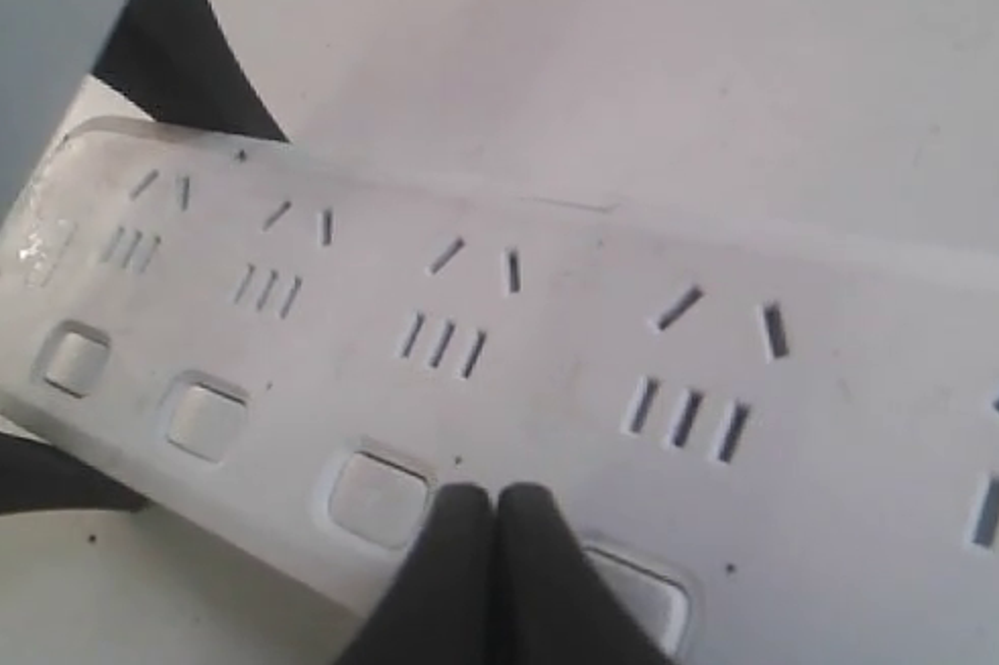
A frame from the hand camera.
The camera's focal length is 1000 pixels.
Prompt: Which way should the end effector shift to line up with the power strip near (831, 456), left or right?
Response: Right, as far as I can tell.

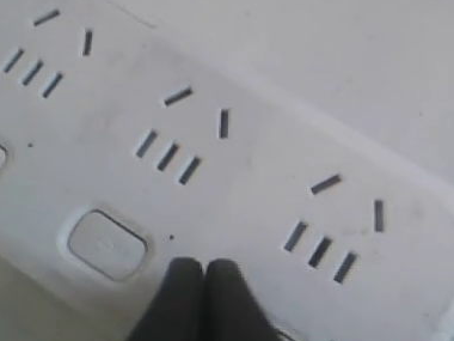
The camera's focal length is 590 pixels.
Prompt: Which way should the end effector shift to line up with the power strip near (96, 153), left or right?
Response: Left, as far as I can tell.

